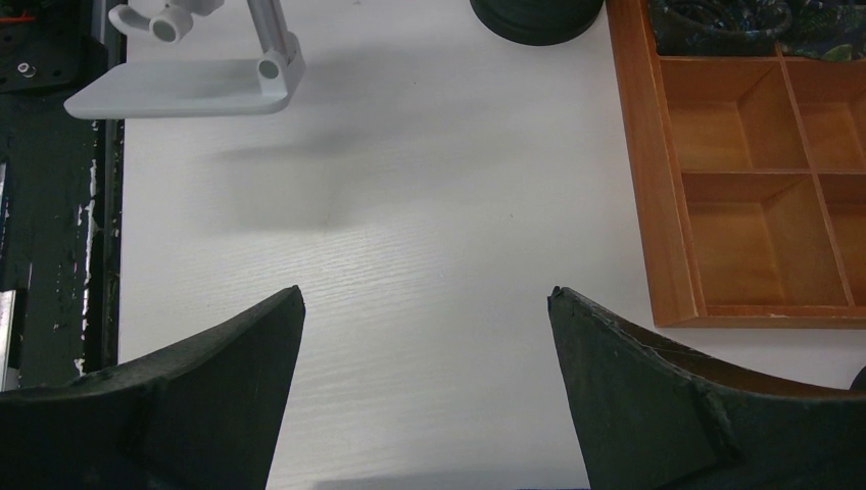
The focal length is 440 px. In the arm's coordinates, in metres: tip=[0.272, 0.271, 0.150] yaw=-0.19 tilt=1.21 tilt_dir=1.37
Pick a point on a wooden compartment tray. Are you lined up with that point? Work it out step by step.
Wooden compartment tray: pixel (747, 125)
Spot straight below the gripper: (422, 343)
Error right in the picture ≈ 0.238 m
Error up in the picture ≈ 0.157 m
Picture right, in the arm's axes = (cos(yaw), sin(yaw)) = (cos(-0.19), sin(-0.19)) = (0.982, -0.189)
Picture up, in the arm's axes = (-sin(yaw), cos(yaw)) = (0.189, 0.982)
Move = error right · picture right + error up · picture up = 0.238 · (0.982, -0.189) + 0.157 · (0.189, 0.982) = (0.263, 0.109) m
Goal = tip + move = (0.272, 0.271) + (0.263, 0.109) = (0.535, 0.380) m
Distance to move = √(0.263² + 0.109²) = 0.285 m
Lined up (within 0.02 m)? 0.285 ≥ 0.02, so no
